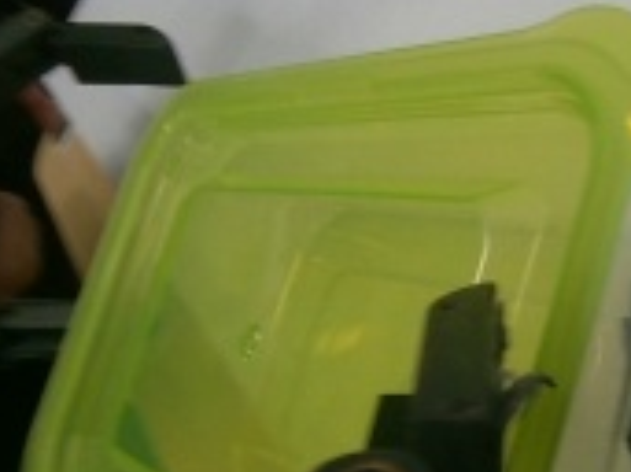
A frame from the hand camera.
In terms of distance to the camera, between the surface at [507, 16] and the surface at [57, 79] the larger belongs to the surface at [57, 79].
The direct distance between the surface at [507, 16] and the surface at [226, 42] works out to one hundred forty-seven millimetres.
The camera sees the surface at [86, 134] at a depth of four hundred eighteen millimetres.
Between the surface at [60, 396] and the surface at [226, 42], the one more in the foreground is the surface at [60, 396].
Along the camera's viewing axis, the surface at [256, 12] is three hundred fifteen millimetres out.
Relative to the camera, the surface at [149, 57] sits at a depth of two hundred ninety-two millimetres.
